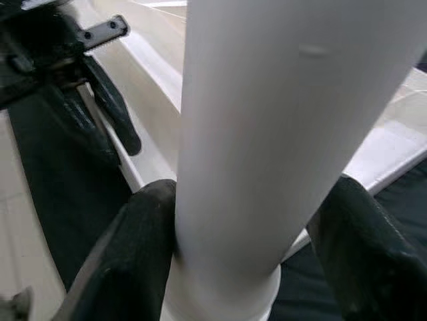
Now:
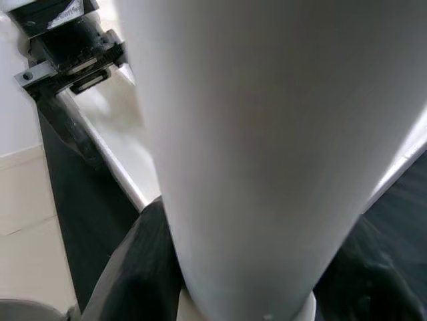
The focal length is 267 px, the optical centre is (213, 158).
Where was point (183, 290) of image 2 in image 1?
on the gripper
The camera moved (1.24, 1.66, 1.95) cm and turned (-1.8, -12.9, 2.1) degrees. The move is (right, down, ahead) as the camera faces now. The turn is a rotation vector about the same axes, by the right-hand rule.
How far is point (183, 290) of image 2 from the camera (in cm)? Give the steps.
In image 1: it moves with the camera, so can't triangulate
Depth ≈ 6.9 cm
